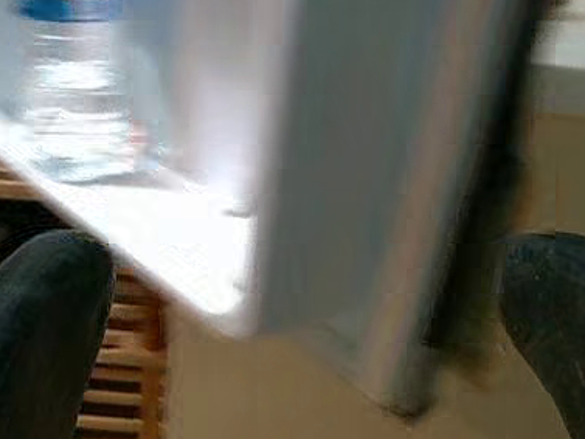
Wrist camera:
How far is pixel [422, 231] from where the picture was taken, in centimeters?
Roughly 24.7 centimeters.

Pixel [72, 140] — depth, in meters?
Roughly 0.350 meters.

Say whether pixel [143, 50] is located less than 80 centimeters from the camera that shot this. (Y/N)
Y.

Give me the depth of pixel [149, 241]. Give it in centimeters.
Roughly 32.2 centimeters.

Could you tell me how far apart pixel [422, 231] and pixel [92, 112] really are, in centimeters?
Roughly 19.8 centimeters.

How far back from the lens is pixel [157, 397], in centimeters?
Roughly 68.2 centimeters.

